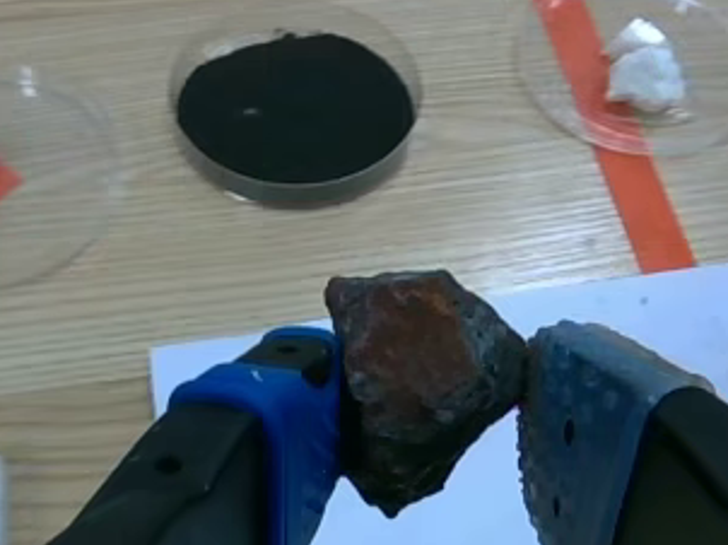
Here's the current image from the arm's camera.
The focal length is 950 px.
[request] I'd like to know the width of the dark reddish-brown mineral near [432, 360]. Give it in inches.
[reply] 0.9
